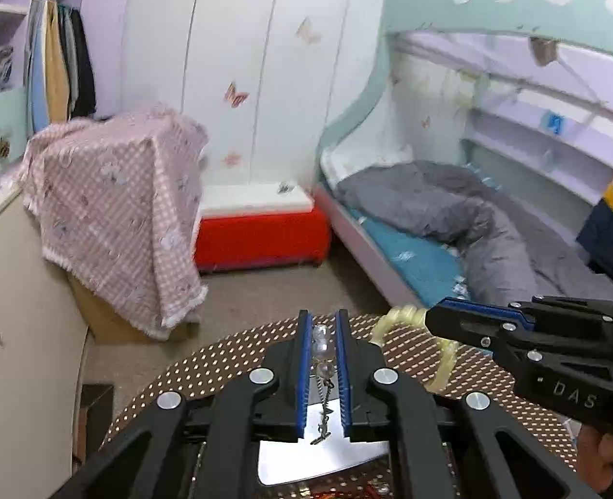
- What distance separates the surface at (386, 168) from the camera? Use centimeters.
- The surface at (386, 168) has a depth from the camera of 155.5 centimeters.
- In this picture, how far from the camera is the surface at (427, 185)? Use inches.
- The distance between the lens and the surface at (427, 185) is 55.4 inches.
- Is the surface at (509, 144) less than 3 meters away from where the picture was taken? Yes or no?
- yes
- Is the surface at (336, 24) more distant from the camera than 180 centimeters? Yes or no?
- no
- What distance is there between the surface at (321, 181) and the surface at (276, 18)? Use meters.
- The Euclidean distance from the surface at (321, 181) to the surface at (276, 18) measures 0.954 meters.
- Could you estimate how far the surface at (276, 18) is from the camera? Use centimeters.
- The distance from the camera to the surface at (276, 18) is 117.0 centimeters.
